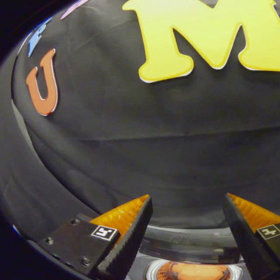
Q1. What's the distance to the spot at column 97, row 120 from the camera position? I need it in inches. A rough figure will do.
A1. roughly 17 inches

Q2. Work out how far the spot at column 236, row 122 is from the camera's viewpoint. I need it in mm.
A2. roughly 270 millimeters

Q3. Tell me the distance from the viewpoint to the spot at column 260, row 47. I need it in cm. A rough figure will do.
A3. roughly 14 centimeters

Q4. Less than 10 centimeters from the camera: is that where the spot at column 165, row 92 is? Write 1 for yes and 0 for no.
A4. 0

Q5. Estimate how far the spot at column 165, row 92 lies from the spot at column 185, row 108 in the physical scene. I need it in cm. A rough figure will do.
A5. roughly 6 centimeters

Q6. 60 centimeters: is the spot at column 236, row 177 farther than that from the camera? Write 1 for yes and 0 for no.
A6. 0

